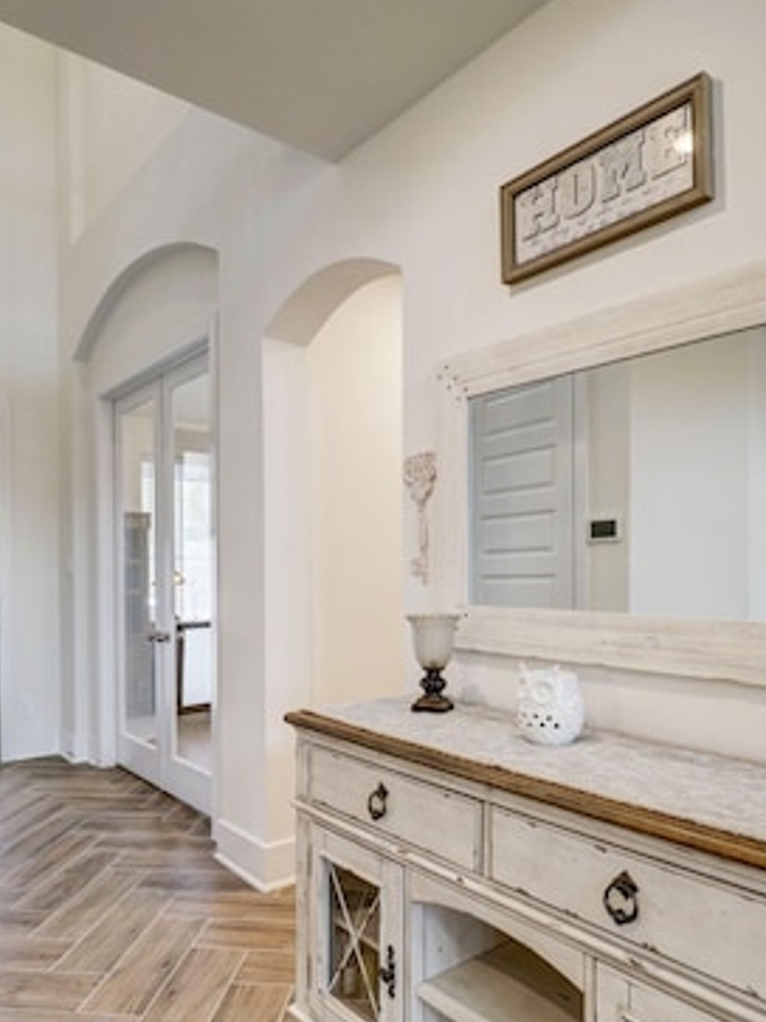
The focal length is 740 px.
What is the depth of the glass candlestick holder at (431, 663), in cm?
194.6
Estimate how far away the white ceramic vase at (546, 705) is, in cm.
157.6
